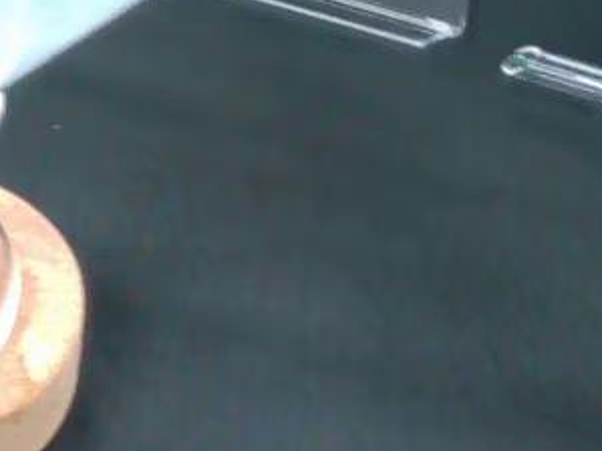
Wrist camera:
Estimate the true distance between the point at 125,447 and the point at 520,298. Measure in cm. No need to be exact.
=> It comes to 13 centimeters.
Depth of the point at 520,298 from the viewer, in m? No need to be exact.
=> Roughly 0.36 meters from the viewpoint.
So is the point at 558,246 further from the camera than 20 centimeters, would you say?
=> Yep
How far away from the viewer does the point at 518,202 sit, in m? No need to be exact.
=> It's roughly 0.38 meters from the lens.
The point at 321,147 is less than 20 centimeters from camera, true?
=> Nope
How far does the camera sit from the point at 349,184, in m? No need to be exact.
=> 0.37 meters or so.
